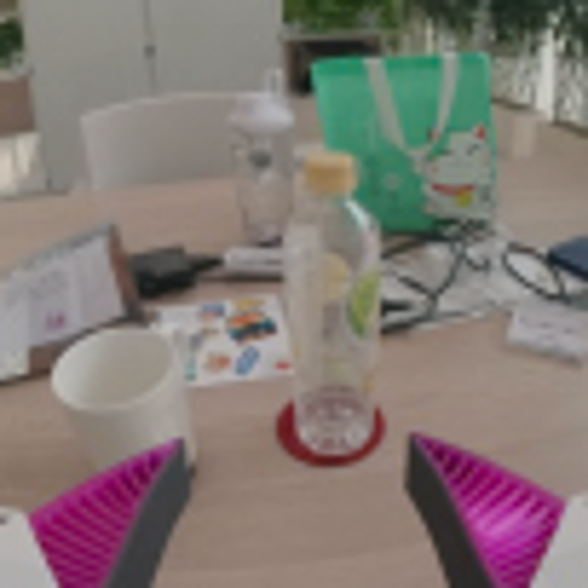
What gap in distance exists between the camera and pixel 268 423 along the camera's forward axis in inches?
16.32

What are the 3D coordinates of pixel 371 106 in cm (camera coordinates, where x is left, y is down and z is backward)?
(-10.5, -24.9, -63.7)

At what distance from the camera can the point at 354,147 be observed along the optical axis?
66.8 cm

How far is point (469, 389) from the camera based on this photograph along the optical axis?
43.2 centimetres

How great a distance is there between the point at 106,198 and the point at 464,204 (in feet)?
2.185

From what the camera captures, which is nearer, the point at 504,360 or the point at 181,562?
the point at 181,562

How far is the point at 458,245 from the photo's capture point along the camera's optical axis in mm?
611

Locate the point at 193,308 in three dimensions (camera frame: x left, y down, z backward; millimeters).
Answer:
(116, 17, -575)

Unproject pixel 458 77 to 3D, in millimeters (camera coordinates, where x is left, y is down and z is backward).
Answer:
(-221, -286, -607)

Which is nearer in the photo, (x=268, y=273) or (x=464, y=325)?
(x=464, y=325)

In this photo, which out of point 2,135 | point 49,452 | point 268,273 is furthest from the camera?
point 2,135

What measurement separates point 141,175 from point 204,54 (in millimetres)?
2026

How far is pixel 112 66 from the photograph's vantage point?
2.651 meters

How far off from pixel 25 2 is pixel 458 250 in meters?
3.037

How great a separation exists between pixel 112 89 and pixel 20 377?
8.945ft

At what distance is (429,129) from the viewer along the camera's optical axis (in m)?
0.639

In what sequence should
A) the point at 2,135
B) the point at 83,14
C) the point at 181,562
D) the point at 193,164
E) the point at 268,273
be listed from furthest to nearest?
the point at 2,135 → the point at 83,14 → the point at 193,164 → the point at 268,273 → the point at 181,562

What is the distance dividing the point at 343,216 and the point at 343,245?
17 mm

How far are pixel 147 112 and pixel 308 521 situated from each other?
937 millimetres

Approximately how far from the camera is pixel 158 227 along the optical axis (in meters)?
0.786

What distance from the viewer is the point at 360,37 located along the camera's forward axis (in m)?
2.833

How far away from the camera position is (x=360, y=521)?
32.3cm

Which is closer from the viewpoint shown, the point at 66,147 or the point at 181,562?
the point at 181,562
